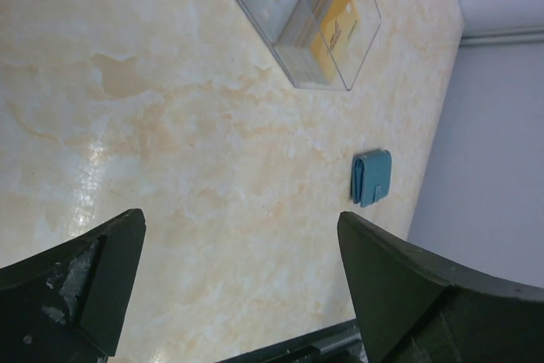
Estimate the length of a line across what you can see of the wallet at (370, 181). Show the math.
True span ≈ 8.4 cm
Edge pixels: (369, 204), (373, 151)
Apparent span = √((373 − 369)² + (204 − 151)²) = 53 px
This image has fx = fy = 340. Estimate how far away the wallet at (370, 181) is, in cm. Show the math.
Depth = focal length × true span ÷ apparent span = 340 × 8.4 ÷ 53 = 53.9 cm
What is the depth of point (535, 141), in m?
0.72
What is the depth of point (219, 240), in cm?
33.0
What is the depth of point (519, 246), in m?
0.71
